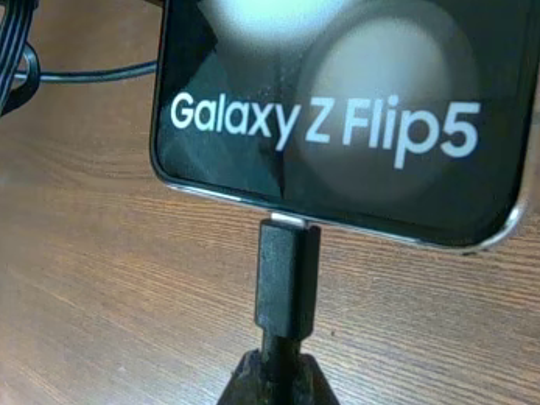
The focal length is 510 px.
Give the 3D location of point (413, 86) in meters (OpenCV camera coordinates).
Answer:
(0.022, -0.017, 0.074)

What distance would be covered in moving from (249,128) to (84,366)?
0.347 metres

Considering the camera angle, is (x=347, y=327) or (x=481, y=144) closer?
(x=481, y=144)

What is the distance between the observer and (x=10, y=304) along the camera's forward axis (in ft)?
1.697

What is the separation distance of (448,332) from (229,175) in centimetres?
12.8

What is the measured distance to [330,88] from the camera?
8.3cm

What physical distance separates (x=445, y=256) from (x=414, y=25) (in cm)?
13.3

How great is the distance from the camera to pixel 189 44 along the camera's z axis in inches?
4.00

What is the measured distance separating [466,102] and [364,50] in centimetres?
1.9

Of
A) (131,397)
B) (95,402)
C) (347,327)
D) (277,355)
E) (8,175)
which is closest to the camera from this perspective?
(277,355)

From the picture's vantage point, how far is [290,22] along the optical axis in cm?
8.8

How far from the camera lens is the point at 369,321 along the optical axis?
0.210 m

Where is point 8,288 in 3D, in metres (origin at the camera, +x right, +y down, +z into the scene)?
(-0.268, 0.089, 0.529)

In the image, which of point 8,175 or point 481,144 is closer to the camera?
point 481,144

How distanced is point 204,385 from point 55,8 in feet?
1.630

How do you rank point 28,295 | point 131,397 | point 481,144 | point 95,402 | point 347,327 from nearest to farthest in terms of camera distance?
point 481,144
point 347,327
point 131,397
point 95,402
point 28,295

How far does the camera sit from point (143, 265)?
1.133 ft

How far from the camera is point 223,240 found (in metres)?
0.289

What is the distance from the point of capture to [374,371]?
205 mm

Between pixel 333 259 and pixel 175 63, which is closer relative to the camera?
pixel 175 63

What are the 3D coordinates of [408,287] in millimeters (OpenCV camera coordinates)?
(55, 34, 200)

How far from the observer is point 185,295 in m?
0.306
